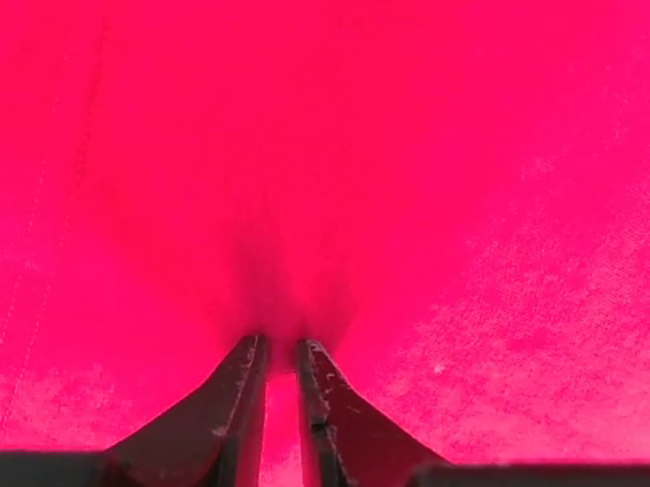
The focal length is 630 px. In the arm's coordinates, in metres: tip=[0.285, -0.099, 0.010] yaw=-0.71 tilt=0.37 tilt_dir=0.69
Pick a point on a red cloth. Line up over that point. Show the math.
Red cloth: at (464, 135)
Going straight down, the gripper lands at: (277, 358)
Gap right in the picture ~ 0.037 m
Gap up in the picture ~ 0.054 m
Picture right, in the arm's axes = (cos(yaw), sin(yaw)) = (cos(-0.71), sin(-0.71)) = (0.758, -0.652)
Picture up, in the arm's axes = (-sin(yaw), cos(yaw)) = (0.652, 0.758)
Move = gap right * picture right + gap up * picture up = 0.037 * (0.758, -0.652) + 0.054 * (0.652, 0.758) = (0.063, 0.017) m
New position = tip + move = (0.285, -0.099) + (0.063, 0.017) = (0.348, -0.082) m
Distance to move = sqrt(0.063**2 + 0.017**2) = 0.065 m
Lined up to begin with (within 0.02 m)? 0.065 >= 0.02, so no
